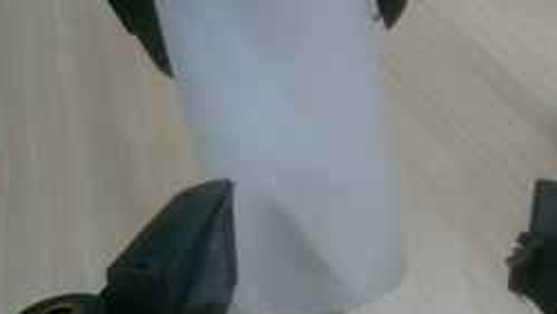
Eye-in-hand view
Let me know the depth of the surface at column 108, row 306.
6.9cm.
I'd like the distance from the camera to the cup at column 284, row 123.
10.7cm.
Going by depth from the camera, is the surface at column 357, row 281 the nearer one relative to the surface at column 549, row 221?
Nope.
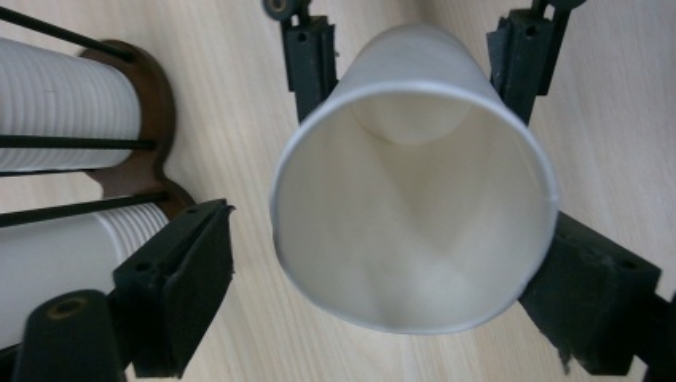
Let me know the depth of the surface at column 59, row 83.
19.3cm.
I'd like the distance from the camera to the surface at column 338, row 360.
22.6cm.
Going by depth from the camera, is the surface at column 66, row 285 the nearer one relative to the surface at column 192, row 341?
Nope.
